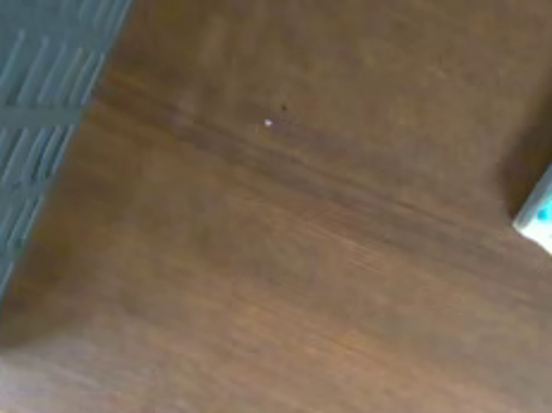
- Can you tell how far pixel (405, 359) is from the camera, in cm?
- ~42.3 cm
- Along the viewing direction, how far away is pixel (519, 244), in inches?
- ~16.2 in
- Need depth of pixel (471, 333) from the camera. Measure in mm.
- ~417 mm
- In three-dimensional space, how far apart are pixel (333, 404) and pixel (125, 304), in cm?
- ~12.6 cm
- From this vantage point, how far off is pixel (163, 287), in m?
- ~0.436 m
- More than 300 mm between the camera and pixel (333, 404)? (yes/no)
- yes
